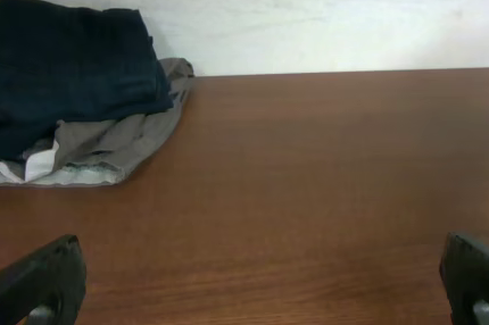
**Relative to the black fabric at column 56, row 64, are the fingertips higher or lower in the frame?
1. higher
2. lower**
2.

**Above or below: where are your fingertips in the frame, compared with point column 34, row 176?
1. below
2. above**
1.

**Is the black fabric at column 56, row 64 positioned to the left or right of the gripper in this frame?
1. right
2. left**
2.

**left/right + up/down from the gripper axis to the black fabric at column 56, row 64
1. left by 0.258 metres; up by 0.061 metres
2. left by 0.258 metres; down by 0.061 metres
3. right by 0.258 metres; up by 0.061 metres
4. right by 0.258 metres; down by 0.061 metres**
2.

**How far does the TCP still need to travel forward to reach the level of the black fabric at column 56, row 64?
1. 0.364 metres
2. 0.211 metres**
1.

